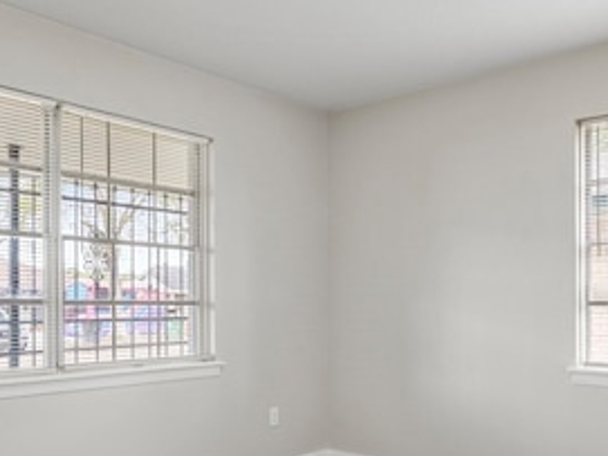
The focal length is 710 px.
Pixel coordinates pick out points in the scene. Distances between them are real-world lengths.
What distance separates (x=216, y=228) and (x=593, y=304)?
2.19 metres

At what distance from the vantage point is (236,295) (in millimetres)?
4391

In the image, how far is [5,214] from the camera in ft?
11.2

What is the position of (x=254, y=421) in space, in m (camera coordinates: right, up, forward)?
(-0.31, -1.23, 4.43)

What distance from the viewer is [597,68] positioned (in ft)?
12.5

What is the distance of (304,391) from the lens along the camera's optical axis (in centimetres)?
478

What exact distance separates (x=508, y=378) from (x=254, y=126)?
7.21ft

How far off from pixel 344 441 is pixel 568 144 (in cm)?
245

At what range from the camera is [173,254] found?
4161mm

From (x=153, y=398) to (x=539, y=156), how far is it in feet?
8.28

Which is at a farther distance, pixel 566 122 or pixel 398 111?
pixel 398 111

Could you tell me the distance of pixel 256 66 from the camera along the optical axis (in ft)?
13.8

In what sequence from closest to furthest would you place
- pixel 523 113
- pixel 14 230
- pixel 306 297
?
pixel 14 230 → pixel 523 113 → pixel 306 297

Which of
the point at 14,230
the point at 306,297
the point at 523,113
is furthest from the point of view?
the point at 306,297

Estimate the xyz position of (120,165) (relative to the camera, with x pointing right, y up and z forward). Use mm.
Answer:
(-983, 322, 3931)

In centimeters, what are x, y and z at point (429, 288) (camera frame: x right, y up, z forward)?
(80, -39, 446)

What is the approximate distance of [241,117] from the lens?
454 centimetres

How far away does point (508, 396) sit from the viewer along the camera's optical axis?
402cm

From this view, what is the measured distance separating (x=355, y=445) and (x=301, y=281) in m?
1.19

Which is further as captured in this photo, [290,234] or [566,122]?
[290,234]

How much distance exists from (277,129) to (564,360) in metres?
2.31

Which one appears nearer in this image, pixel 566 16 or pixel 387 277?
pixel 566 16

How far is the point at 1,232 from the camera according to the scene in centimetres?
338
